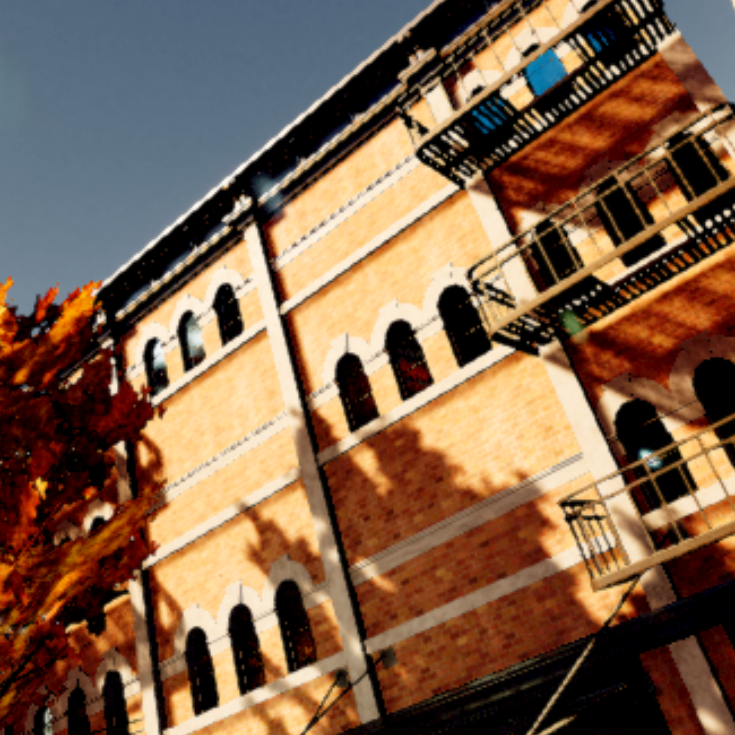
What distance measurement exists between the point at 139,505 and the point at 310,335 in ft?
11.5

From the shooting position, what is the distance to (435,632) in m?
9.19

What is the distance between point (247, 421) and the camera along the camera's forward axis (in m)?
11.8

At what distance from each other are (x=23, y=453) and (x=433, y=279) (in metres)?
5.50

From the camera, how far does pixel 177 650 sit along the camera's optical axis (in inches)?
472

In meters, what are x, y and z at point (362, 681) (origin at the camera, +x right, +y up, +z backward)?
(0.01, -3.79, -9.57)

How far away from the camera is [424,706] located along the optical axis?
352 inches

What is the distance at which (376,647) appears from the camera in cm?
960

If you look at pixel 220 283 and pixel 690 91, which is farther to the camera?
pixel 220 283

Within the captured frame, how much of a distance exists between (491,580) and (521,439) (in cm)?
165

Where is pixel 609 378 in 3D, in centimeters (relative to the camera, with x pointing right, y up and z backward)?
(280, -11, -815)

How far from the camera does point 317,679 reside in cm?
1023

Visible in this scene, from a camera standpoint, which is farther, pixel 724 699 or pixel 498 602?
pixel 498 602

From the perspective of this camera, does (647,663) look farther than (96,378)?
No

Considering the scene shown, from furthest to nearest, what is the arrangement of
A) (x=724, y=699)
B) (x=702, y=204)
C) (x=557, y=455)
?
(x=557, y=455) > (x=724, y=699) > (x=702, y=204)

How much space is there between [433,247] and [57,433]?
17.4 feet

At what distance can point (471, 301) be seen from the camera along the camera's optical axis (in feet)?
31.8

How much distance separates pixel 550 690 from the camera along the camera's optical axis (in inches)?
325

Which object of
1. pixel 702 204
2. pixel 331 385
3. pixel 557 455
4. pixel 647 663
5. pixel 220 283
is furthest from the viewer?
pixel 220 283

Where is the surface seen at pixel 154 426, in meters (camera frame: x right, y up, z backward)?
(-3.61, -0.92, -13.30)

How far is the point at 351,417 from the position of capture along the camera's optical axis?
10698 mm

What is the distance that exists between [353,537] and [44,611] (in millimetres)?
3701

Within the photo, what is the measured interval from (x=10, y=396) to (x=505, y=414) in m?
5.81
